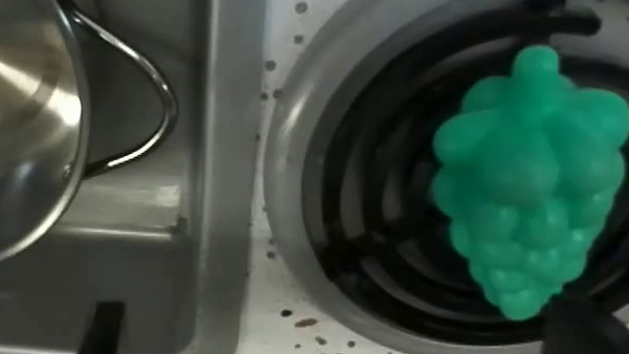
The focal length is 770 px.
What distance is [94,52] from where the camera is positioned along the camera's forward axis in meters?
0.23

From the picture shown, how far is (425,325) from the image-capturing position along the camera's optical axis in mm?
231

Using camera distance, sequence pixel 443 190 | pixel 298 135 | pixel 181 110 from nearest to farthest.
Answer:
pixel 443 190 < pixel 298 135 < pixel 181 110

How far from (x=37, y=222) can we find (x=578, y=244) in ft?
0.49

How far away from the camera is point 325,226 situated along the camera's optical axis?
0.22 meters

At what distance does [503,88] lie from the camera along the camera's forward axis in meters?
0.18

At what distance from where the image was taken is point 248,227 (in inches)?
9.20

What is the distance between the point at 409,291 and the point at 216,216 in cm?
6.1

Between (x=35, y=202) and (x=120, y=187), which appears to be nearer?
(x=35, y=202)

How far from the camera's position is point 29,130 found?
243mm

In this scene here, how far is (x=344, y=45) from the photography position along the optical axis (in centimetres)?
20.3

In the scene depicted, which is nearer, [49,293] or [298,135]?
[298,135]

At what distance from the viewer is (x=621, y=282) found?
0.720ft

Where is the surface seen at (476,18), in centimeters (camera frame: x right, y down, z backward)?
(3.9, -3.8, -19.9)

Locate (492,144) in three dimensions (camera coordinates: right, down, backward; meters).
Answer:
(0.036, -0.007, -0.168)

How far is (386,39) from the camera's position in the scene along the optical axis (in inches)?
7.92

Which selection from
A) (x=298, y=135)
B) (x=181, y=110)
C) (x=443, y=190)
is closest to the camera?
(x=443, y=190)

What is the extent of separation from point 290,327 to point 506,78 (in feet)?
0.37

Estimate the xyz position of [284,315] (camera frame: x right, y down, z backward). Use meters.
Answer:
(-0.010, 0.046, -0.250)

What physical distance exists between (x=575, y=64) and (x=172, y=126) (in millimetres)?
111

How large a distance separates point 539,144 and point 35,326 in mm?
173

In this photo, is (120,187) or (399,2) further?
(120,187)

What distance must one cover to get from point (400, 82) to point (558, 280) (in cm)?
6.2
